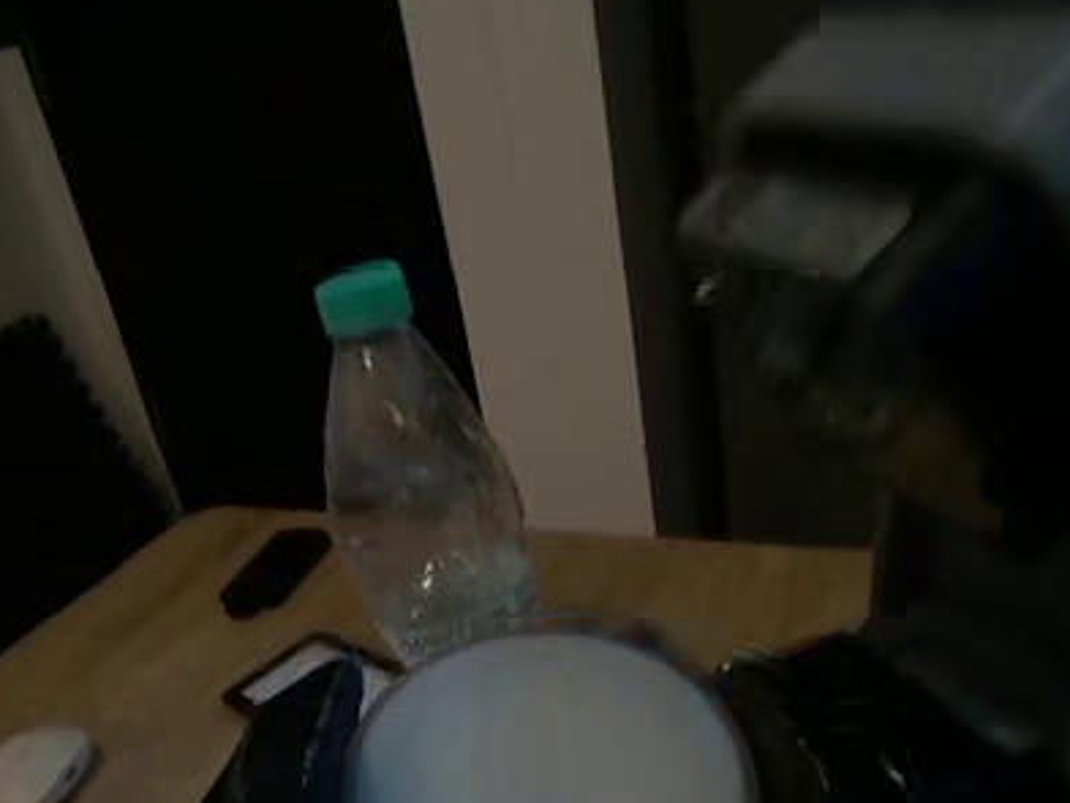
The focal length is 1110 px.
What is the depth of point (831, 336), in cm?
10.4
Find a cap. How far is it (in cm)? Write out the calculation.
Position in the image: (366, 300)
Edge pixels: (320, 315), (408, 285)
Size in the image = sqrt((408 - 320)^2 + (315 - 285)^2) = 93 px
True size: about 3.1 cm
Depth = focal length * true size / size in the image = 1110 * 3.1 / 93 = 37.0 cm
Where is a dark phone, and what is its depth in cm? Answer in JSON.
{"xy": [262, 586], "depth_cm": 64.1}
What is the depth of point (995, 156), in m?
0.092
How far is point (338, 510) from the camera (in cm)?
39.4
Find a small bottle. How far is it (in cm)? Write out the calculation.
Position in the image: (426, 507)
Edge pixels: (326, 500), (480, 423)
Size in the image = sqrt((480 - 326)^2 + (500 - 423)^2) = 172 px
True size: about 6.0 cm
Depth = focal length * true size / size in the image = 1110 * 6.0 / 172 = 38.7 cm
